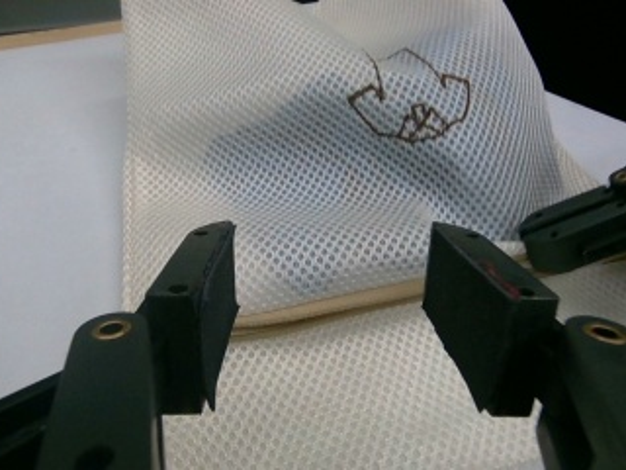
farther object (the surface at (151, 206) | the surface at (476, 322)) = the surface at (151, 206)
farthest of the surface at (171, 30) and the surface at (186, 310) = the surface at (171, 30)
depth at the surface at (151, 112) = 230 mm
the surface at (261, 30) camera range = 238 mm
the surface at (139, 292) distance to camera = 184 mm
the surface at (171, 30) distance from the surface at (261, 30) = 59 mm
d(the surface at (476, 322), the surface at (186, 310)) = 55 mm
